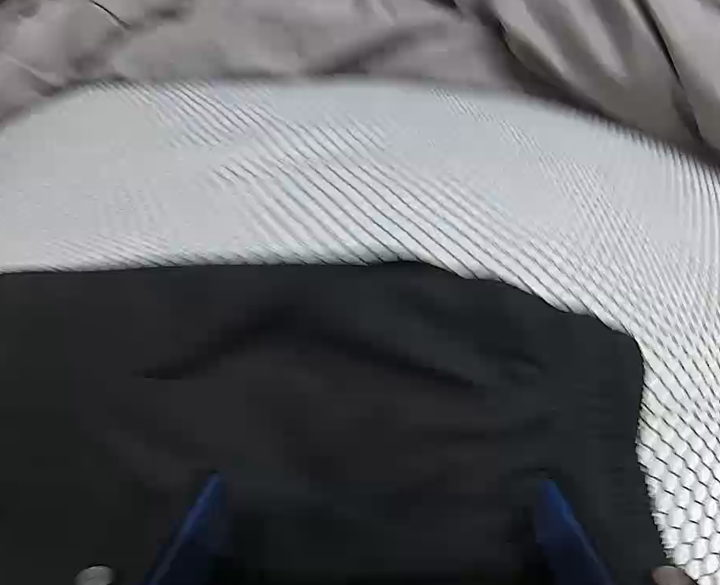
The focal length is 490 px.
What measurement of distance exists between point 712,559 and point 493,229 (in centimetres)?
23.5

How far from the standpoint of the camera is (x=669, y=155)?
40.1 cm

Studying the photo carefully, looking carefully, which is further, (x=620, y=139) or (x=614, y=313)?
(x=620, y=139)

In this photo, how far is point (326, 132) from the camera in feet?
1.33

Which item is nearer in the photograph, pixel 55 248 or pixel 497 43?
pixel 55 248

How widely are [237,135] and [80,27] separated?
0.39 m

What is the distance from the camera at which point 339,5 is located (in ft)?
1.54

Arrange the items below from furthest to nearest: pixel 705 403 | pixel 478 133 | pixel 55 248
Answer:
pixel 478 133
pixel 55 248
pixel 705 403

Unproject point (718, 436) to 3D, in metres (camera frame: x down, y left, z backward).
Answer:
(0.071, -0.191, -0.197)

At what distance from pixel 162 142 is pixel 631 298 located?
0.41 m

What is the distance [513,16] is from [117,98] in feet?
1.52

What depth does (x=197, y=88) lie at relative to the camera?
50.6cm

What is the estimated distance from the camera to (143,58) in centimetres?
52.8

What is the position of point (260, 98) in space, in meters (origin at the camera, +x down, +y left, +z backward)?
(-0.204, 0.103, -0.470)

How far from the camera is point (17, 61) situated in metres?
0.51

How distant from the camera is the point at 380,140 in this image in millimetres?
393

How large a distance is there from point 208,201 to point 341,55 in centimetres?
25.0

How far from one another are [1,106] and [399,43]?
55.9 cm

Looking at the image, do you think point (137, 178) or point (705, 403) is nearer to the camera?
point (705, 403)

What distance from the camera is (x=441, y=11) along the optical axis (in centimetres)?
46.2

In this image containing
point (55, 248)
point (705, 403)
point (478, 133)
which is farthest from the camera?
point (478, 133)

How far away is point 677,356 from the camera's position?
235 millimetres

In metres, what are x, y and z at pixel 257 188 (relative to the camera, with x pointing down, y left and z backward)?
(-0.076, 0.073, -0.339)
